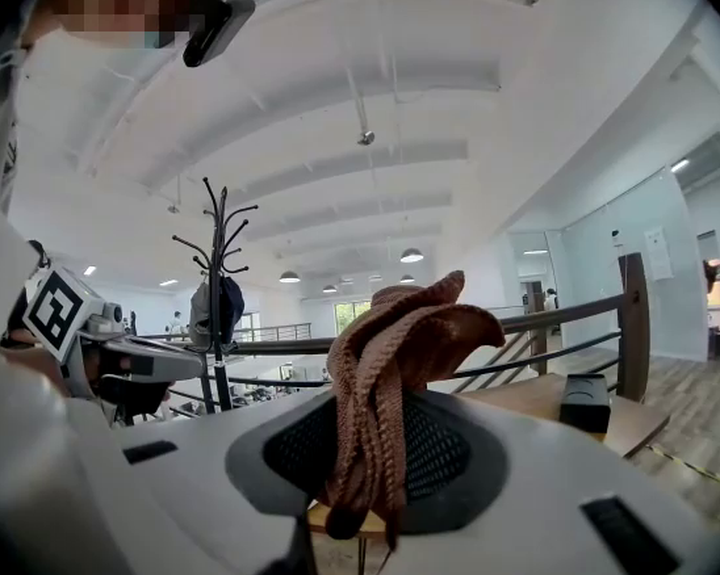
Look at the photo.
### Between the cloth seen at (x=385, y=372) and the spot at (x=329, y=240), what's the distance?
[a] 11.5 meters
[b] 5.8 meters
b

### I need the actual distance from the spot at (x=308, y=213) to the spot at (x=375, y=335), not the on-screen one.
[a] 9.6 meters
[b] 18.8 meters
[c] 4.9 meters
c

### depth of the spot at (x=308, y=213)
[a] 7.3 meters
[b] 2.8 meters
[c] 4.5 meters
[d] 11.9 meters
c

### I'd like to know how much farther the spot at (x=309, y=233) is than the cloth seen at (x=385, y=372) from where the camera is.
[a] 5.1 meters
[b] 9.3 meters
a

